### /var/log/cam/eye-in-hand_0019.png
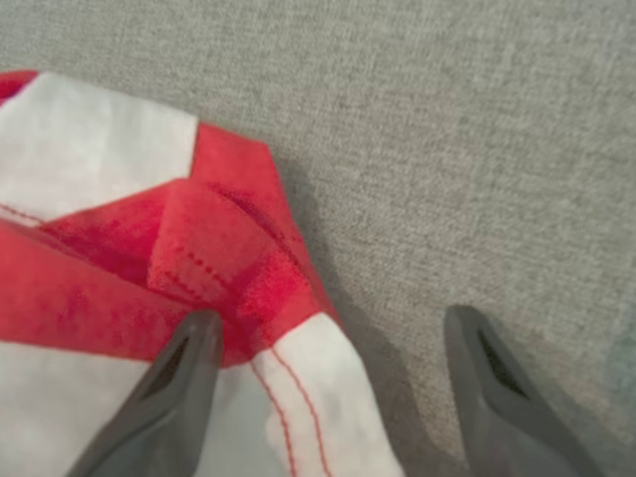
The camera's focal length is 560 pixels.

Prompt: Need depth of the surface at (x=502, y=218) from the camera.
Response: around 4.1 in

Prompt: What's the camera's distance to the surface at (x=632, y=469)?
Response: around 3.5 in

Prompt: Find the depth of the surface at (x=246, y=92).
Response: around 5.4 in

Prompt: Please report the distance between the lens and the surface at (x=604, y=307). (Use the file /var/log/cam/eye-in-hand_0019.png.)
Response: around 3.7 in

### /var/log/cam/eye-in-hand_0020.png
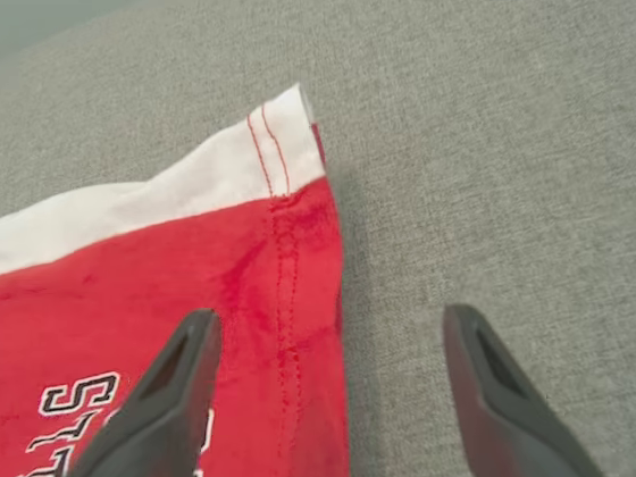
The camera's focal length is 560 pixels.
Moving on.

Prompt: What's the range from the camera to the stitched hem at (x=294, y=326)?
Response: around 5.3 in

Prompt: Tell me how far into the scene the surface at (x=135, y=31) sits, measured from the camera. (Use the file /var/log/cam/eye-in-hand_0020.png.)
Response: around 11.8 in

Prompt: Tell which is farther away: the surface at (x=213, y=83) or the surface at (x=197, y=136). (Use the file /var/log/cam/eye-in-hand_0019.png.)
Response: the surface at (x=213, y=83)

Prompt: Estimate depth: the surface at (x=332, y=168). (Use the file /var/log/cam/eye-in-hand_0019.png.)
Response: around 4.8 in

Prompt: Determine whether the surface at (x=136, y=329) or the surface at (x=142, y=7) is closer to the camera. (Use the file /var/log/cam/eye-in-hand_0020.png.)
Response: the surface at (x=136, y=329)

